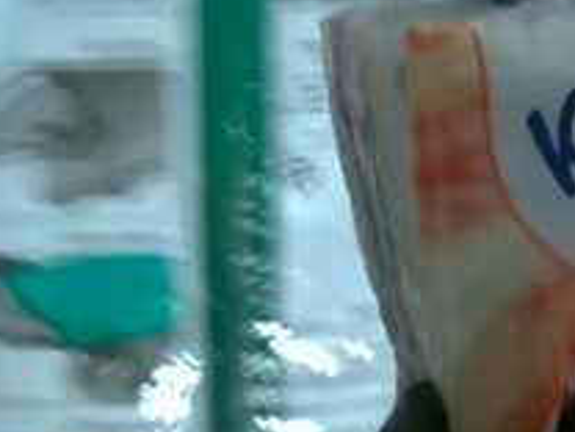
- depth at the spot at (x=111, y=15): 23.7 cm.
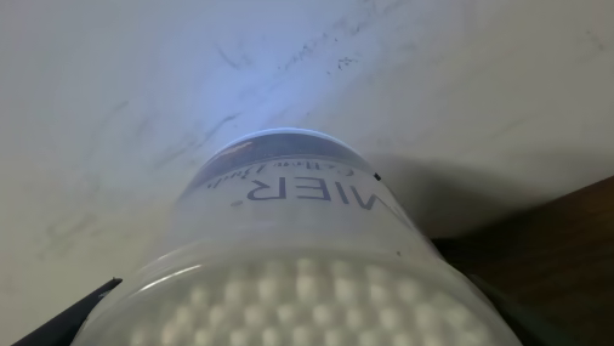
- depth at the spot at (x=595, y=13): 16.7 cm.
